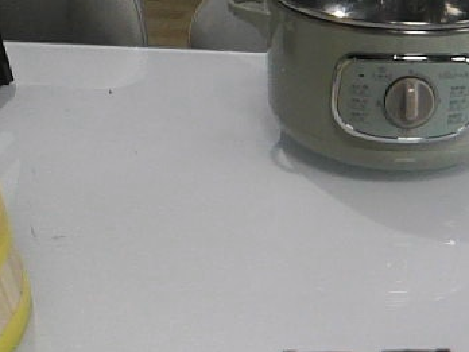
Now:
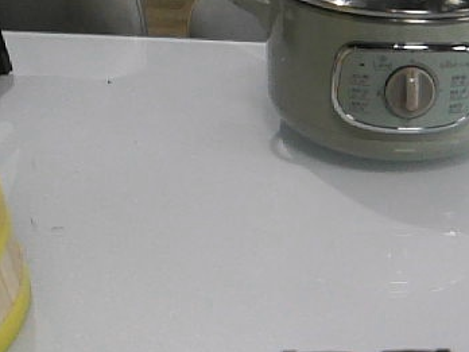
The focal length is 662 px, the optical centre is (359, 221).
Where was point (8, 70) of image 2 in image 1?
[9, 81]
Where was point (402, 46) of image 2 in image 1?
[401, 57]
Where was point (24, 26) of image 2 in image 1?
[26, 36]
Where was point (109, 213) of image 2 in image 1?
[110, 223]
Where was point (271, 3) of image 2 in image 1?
[271, 14]
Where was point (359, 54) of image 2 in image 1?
[358, 65]
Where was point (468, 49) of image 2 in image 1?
[467, 60]
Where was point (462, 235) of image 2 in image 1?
[462, 244]
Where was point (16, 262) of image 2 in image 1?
[17, 271]
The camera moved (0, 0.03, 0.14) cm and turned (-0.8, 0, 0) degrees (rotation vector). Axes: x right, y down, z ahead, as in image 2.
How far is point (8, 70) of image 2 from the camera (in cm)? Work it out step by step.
In image 1: (9, 81)
Lens distortion: small
With the camera's turn undone = (9, 81) rotated by (0.8, 0, 0) degrees = (8, 71)
Shift in y = 71 - 70 = 1 px, too small to triangulate
Depth ≈ 73.6 cm
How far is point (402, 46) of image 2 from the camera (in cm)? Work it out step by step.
In image 1: (401, 57)
Lens distortion: small
With the camera's turn undone = (401, 57) rotated by (0.8, 0, 0) degrees = (401, 47)
Shift in x = 401 - 402 = -1 px, too small to triangulate
Depth ≈ 51.4 cm
